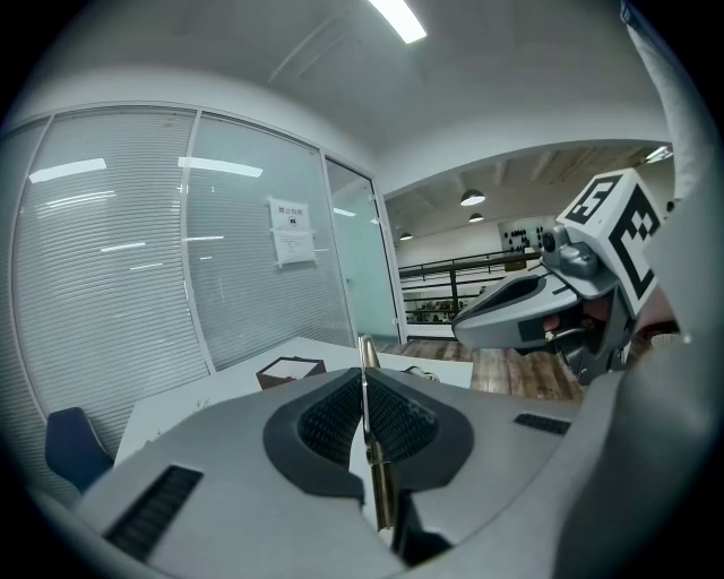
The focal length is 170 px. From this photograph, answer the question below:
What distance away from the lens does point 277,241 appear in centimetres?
103.0

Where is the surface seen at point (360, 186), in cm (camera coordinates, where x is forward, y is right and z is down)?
(203.4, 0.2, -130.5)

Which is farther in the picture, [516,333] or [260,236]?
[260,236]

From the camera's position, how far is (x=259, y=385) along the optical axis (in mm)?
552

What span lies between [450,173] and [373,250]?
141.3 centimetres

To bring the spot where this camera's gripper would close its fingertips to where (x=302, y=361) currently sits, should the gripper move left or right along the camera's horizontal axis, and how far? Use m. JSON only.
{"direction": "left", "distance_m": 0.207}

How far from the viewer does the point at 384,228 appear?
217.1 cm

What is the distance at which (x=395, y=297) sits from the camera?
222.3cm

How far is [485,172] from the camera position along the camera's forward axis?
3967 millimetres

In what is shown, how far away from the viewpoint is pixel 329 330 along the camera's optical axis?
1322 mm

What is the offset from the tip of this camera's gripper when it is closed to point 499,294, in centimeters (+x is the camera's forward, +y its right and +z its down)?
(3.4, 13.2, -4.5)

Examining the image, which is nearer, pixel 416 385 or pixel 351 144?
pixel 416 385

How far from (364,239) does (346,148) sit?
1.153 metres

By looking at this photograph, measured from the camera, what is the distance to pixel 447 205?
4804 millimetres

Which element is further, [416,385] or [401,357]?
[401,357]

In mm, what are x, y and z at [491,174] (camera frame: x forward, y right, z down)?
(3976, 4089, -3485)

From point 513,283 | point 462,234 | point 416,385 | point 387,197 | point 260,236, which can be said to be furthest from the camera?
point 462,234

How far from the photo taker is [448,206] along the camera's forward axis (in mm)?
4808

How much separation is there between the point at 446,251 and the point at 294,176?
17.487 feet

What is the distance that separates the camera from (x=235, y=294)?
2.684 feet

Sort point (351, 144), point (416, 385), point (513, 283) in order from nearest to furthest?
point (416, 385) → point (513, 283) → point (351, 144)

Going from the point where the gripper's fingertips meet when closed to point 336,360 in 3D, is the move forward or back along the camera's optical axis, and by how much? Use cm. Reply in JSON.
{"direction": "forward", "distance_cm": 58.2}

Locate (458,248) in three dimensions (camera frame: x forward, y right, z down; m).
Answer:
(5.134, 3.259, -1.264)

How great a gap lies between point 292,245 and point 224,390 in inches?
36.34

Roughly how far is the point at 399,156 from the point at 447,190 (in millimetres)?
3570

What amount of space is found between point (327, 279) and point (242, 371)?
34.42 inches

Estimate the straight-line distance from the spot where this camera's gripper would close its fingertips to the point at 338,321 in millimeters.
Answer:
1334
